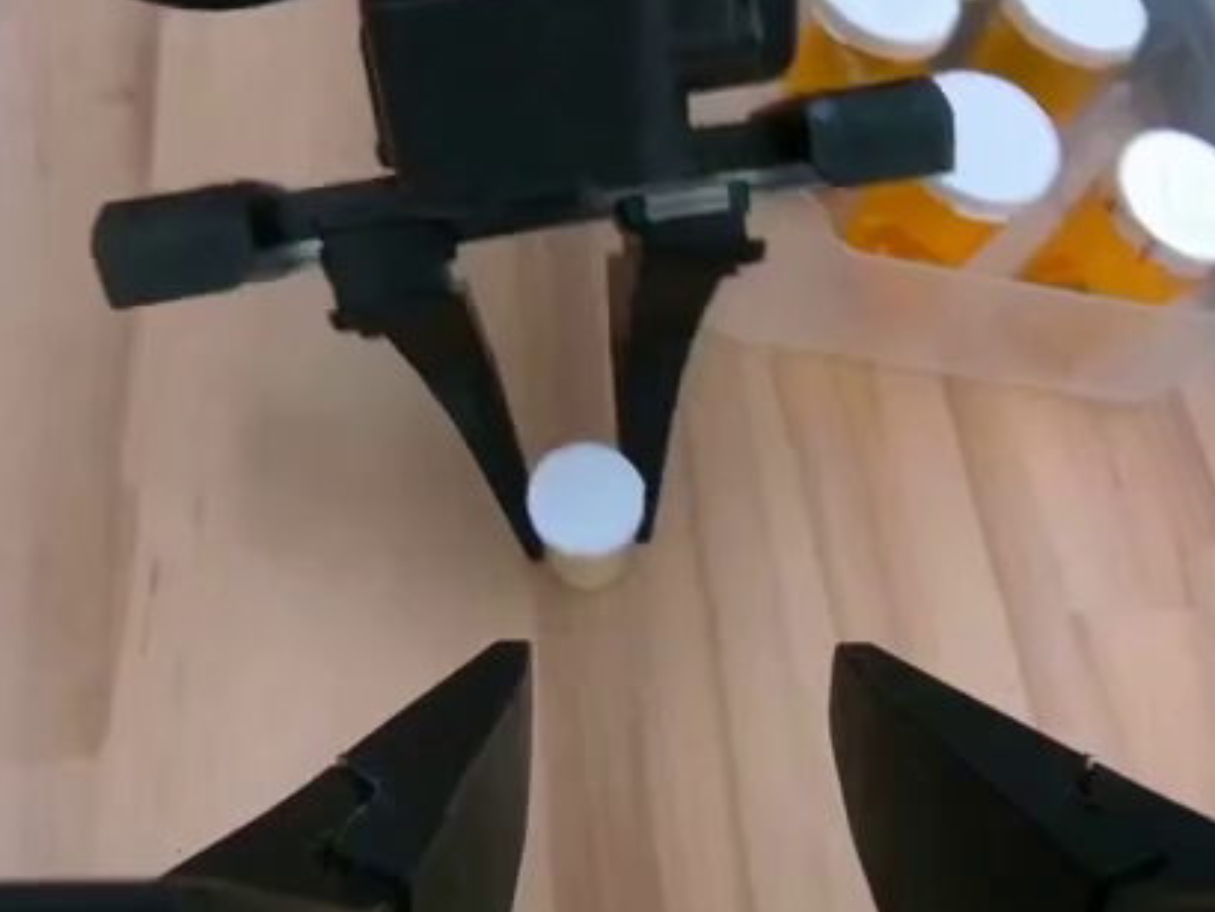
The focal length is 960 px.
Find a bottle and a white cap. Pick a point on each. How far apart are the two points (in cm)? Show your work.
Bottle: pixel (1160, 227), depth: about 25.7 cm
White cap: pixel (1008, 152), depth: about 25.9 cm
Offset in the image plane: about 4.5 cm
Depth offset = 25.9 - 25.7 = 0.2 cm
Straight-line distance = sqrt(offset in the image plane^2 + depth offset^2) = sqrt(4.5^2 + 0.2^2) = 4.5 cm
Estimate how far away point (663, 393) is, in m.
0.22
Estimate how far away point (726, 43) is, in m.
0.17
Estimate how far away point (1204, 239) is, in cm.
25.8
